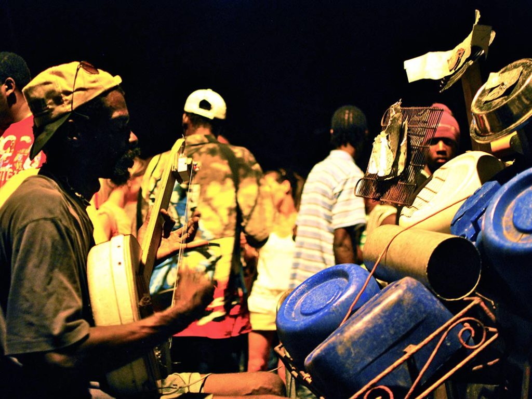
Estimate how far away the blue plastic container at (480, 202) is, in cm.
245.9
